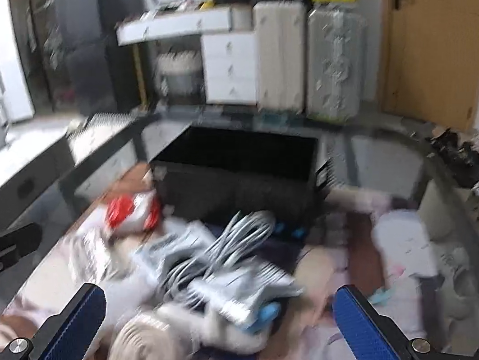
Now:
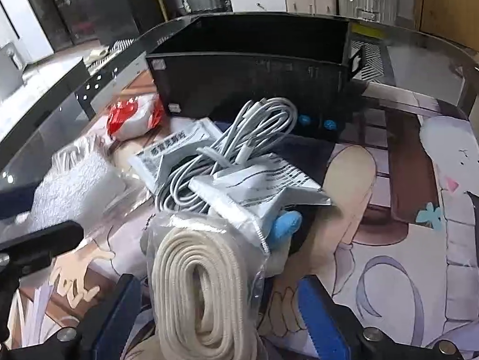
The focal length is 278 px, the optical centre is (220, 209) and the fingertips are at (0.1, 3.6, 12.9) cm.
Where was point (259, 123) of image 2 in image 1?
[245, 235]
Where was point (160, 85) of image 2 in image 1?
[158, 190]
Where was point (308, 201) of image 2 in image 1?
[282, 294]
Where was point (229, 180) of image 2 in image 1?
[222, 280]
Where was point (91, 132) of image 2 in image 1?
[92, 223]
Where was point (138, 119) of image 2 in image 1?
[137, 217]
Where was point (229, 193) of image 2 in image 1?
[223, 291]
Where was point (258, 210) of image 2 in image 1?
[246, 303]
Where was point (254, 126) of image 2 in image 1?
[242, 238]
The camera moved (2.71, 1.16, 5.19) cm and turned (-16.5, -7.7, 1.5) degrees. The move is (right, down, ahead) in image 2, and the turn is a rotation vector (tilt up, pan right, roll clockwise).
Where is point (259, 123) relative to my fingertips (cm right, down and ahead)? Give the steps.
Match in image 1: (245, 235)
Lens distortion: too large to triangulate
Depth ≈ 19.9 cm
Right of the camera ≈ 2.9 cm
Down from the camera ≈ -6.4 cm
Offset = (right, down, depth) − fingertips = (2.9, -6.4, 19.9) − (0.1, 3.6, 12.9) = (2.8, -10.0, 7.0) cm
Is that point where the fingertips would close? no
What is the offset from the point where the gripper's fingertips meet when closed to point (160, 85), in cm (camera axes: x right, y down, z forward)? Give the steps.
Match in image 1: (158, 190)
Lens distortion: too large to triangulate
Depth ≈ 25.2 cm
Right of the camera ≈ -5.9 cm
Down from the camera ≈ -12.4 cm
Offset = (right, down, depth) − fingertips = (-5.9, -12.4, 25.2) − (0.1, 3.6, 12.9) = (-6.0, -16.0, 12.3) cm
Is that point where the fingertips would close? no
